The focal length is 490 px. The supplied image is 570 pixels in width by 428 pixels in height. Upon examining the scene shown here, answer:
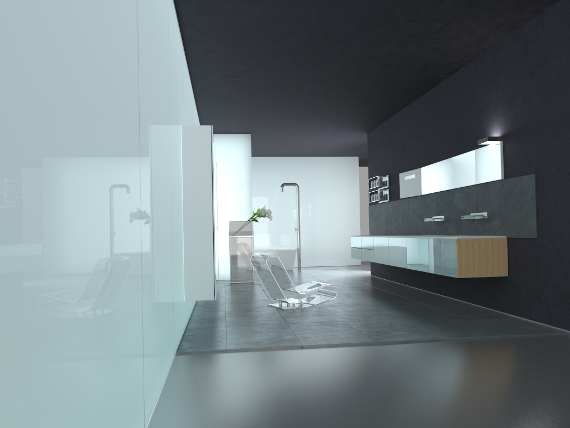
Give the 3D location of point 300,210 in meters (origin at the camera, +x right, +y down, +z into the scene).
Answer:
(0.52, -0.47, 16.84)

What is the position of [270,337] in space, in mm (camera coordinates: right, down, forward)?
(-161, 1285, 5606)

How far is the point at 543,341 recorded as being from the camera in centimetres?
524

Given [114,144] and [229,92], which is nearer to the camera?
[114,144]

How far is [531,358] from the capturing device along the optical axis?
4562 mm

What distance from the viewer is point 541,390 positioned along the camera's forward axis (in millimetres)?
3654

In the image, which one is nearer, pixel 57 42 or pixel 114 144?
pixel 57 42

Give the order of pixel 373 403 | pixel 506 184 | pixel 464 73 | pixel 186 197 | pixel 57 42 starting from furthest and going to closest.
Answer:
pixel 464 73 → pixel 506 184 → pixel 186 197 → pixel 373 403 → pixel 57 42

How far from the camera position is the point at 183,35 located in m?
6.45

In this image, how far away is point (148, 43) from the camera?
11.6 ft

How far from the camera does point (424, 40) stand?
6777 mm

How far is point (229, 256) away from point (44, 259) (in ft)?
37.3

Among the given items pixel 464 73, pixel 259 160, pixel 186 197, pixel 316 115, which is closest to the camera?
pixel 186 197

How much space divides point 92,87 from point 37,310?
99 centimetres

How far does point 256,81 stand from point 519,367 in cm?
609

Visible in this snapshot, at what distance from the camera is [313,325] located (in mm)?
6321

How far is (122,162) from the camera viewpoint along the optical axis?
250cm

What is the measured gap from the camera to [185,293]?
20.3 ft

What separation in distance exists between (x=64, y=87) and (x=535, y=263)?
6.07 m

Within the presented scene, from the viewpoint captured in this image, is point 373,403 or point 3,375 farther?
point 373,403

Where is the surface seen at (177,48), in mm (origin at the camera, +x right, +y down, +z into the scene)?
(-1293, -2129, 5957)

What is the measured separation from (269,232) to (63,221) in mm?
15131

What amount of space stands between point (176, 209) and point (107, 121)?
10.7ft
